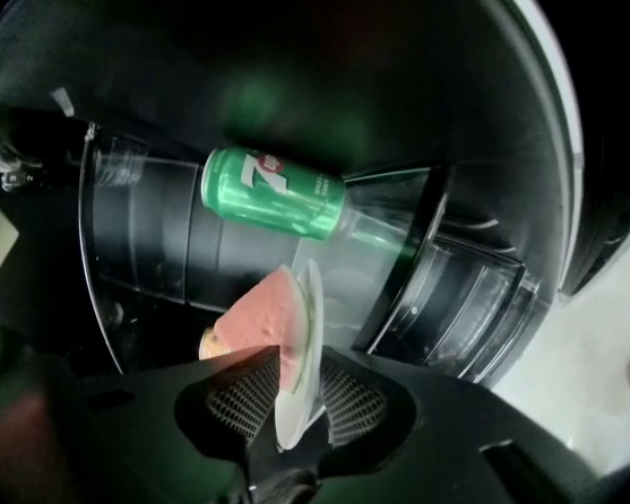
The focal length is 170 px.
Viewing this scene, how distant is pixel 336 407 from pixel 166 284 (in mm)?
320

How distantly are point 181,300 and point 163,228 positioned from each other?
0.133 metres

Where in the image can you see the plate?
(313, 339)

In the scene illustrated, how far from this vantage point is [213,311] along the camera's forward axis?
270 millimetres

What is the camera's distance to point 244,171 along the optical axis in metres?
0.100

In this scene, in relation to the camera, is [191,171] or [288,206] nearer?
[288,206]

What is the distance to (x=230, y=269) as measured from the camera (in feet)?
0.841

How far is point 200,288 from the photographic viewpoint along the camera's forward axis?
10.01 inches

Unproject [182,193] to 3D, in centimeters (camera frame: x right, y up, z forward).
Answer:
(-19.2, 8.9, 20.4)

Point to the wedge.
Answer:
(262, 315)

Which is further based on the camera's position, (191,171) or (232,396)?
(191,171)

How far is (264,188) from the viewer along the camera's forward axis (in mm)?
108

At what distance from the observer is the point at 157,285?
0.760ft

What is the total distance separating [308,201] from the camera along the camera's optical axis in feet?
0.390

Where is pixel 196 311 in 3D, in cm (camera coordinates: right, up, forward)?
(-21.4, -10.6, 25.6)

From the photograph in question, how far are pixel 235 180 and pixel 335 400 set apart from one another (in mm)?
146

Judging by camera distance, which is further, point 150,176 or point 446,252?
point 446,252

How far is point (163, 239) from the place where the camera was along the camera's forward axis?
0.214 metres

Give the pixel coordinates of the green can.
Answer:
(272, 191)
